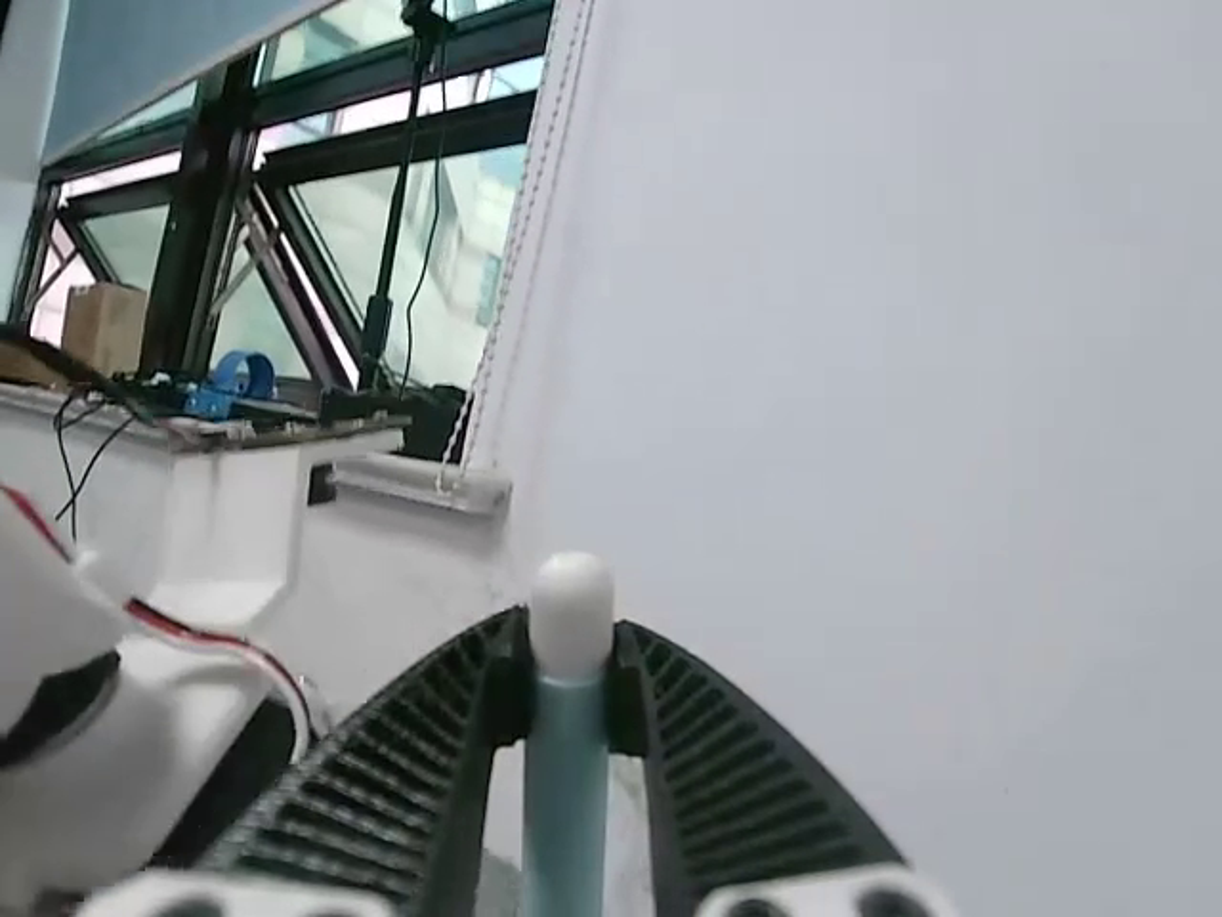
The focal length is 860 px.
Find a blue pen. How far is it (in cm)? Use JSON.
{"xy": [568, 805], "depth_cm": 12.5}
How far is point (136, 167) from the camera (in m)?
1.623
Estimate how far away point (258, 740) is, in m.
0.156
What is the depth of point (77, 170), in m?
1.796
